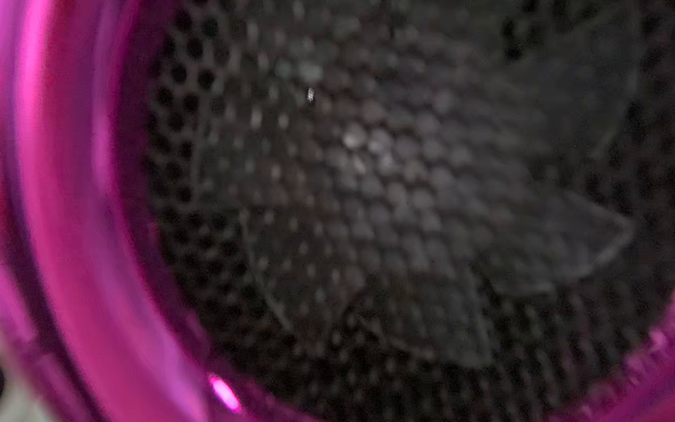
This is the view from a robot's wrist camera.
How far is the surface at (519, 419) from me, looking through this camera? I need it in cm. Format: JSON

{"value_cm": 7.2}

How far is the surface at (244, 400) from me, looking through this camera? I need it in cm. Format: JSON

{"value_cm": 8.3}

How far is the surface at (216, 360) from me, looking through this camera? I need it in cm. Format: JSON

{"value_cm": 8.5}

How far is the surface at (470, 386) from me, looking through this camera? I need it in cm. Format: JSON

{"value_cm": 7.6}

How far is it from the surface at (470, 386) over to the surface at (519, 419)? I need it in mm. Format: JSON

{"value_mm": 10}

